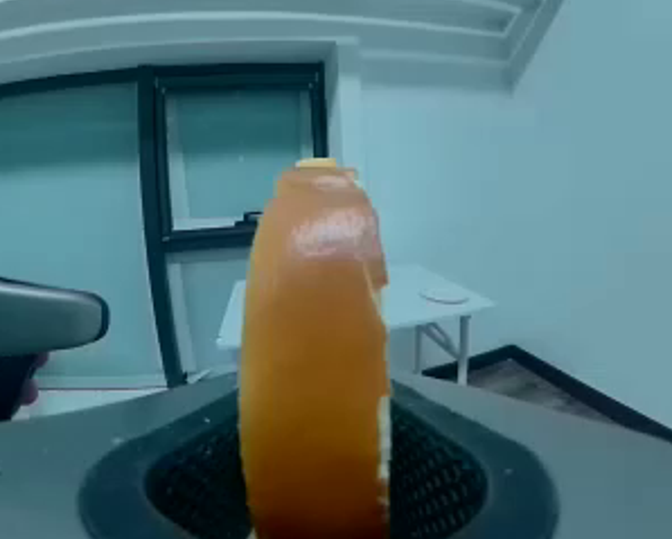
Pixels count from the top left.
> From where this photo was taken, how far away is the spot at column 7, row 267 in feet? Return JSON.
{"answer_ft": 4.8}
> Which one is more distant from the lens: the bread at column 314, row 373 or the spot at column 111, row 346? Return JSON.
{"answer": "spot at column 111, row 346"}
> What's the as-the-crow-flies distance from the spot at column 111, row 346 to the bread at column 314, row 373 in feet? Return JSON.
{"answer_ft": 6.9}
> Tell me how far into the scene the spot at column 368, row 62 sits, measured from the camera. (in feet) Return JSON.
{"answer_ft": 4.6}
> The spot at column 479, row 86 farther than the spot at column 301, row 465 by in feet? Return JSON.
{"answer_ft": 4.9}
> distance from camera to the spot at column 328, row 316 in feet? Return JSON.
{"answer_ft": 0.2}
